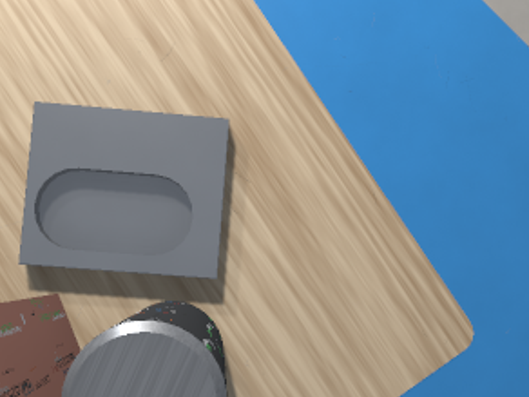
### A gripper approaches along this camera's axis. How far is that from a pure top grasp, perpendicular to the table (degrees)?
10

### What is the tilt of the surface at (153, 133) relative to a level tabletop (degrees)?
0

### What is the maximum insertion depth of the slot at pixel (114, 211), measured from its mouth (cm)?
0.8

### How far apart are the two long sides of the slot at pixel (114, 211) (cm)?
5.1

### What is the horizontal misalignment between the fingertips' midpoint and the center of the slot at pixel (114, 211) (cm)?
11.1

